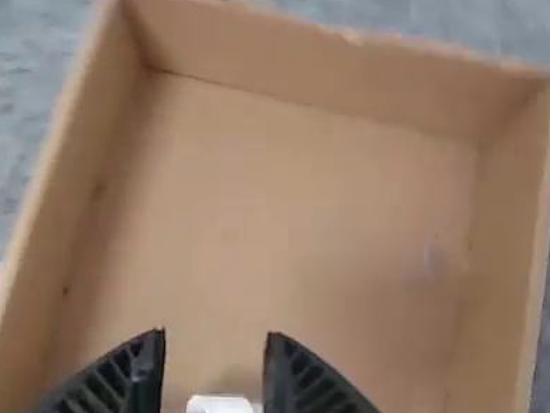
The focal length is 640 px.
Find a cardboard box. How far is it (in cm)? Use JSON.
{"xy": [256, 171], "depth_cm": 25.8}
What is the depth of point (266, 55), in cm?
24.3
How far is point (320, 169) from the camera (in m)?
0.26
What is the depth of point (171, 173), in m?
0.26
